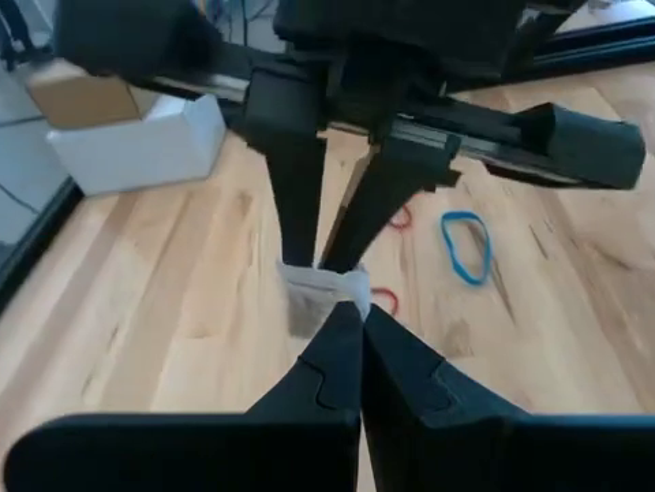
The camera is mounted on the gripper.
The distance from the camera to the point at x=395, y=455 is 7.1 cm.
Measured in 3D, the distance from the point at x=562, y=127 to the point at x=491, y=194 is 26.0 cm.
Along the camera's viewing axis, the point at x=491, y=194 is 38.5 cm out.
